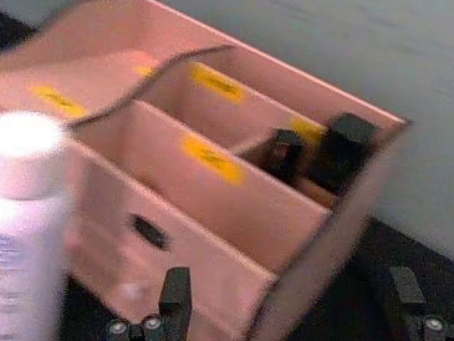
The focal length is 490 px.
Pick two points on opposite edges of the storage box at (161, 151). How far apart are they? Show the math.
Physical size: about 21.9 cm
Opposite edges: (70, 263), (248, 46)
Size in pixels = sqrt((248 - 70)^2 + (263 - 46)^2) = 281 px
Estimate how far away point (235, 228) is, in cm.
32.7
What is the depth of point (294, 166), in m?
0.323
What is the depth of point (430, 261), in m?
0.446
